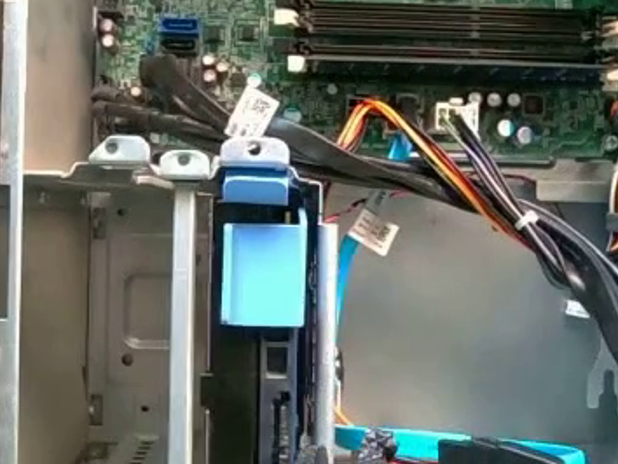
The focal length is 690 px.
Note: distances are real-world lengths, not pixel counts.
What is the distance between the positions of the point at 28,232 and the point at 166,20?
4.78 inches

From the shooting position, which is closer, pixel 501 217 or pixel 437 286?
pixel 501 217

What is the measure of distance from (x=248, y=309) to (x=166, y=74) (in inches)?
4.88

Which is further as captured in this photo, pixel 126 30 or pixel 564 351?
pixel 564 351

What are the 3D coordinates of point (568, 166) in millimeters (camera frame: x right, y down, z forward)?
(124, -32, 332)

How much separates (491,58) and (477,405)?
16.7cm

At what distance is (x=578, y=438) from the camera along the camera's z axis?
1.136 feet

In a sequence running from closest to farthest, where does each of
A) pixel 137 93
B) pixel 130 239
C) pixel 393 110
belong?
pixel 393 110, pixel 137 93, pixel 130 239

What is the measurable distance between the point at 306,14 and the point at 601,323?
0.576 ft

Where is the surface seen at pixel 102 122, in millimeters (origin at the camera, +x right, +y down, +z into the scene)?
(-91, -48, 300)

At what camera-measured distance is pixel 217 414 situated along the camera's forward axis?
181 mm

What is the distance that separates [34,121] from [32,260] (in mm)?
49

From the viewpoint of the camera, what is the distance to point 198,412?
183 mm

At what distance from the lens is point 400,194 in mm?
335

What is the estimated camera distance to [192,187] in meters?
0.18

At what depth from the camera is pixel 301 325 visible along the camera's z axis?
0.18 m

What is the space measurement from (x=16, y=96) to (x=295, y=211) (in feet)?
0.24

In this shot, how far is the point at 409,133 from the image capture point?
27.5 cm

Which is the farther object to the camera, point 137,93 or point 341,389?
point 341,389

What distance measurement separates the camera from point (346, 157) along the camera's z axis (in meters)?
0.25

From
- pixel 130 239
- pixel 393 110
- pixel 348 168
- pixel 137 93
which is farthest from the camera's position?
pixel 130 239

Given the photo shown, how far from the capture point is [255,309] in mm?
176

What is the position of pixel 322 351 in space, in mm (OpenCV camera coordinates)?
(3, 32, 188)
